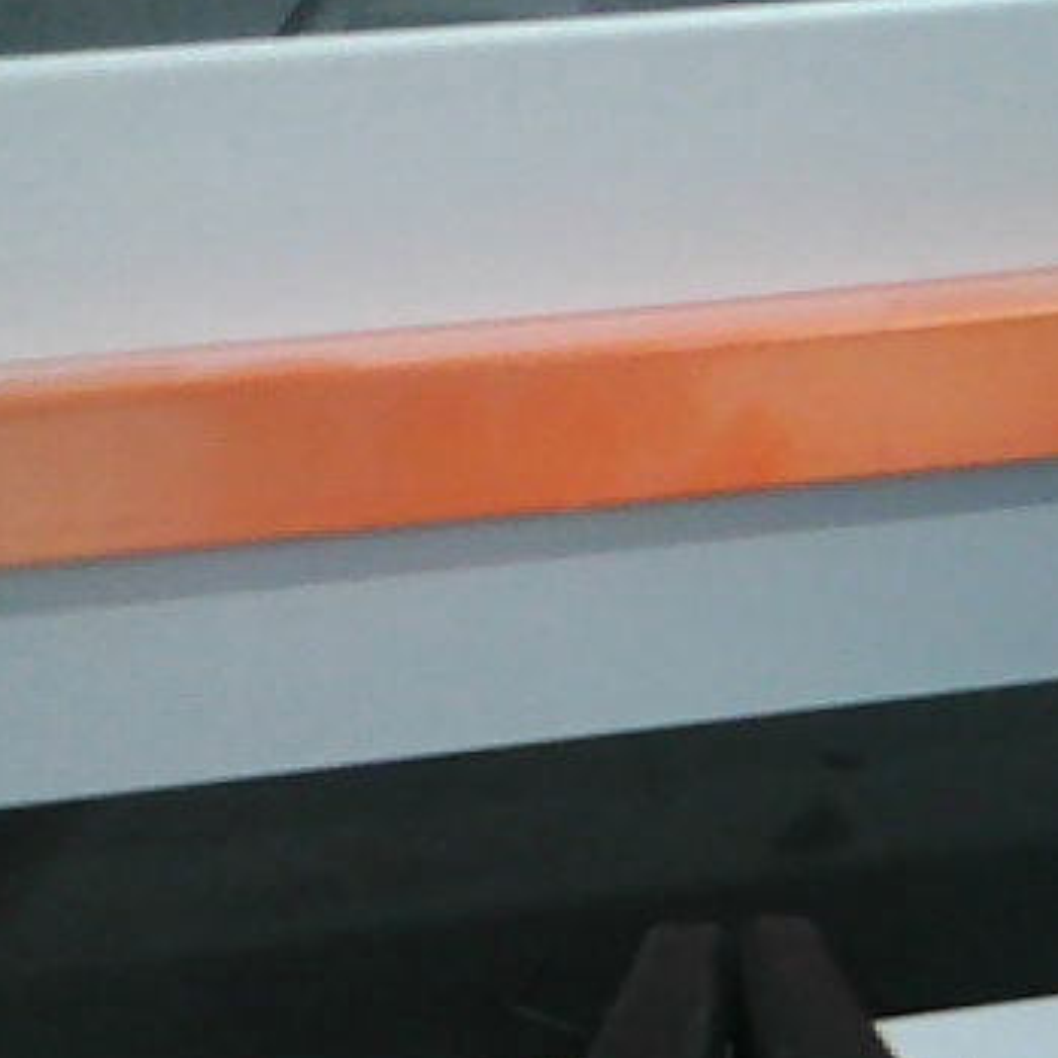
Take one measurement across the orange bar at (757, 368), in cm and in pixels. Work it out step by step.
Real span ≈ 2.6 cm
Endpoints: (751, 303), (770, 490)
Apparent span = √((770 − 751)² + (490 − 303)²) = 188 px
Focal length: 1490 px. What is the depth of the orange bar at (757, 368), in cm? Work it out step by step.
Depth = focal length × real span / apparent span = 1490 × 2.6 / 188 = 20.6 cm
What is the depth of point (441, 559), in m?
0.217
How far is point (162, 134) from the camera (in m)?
0.193
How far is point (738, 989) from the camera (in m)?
0.103
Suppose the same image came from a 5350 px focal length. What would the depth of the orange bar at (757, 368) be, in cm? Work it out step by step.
Depth = focal length × real span / apparent span = 5350 × 2.6 / 188 = 74.0 cm
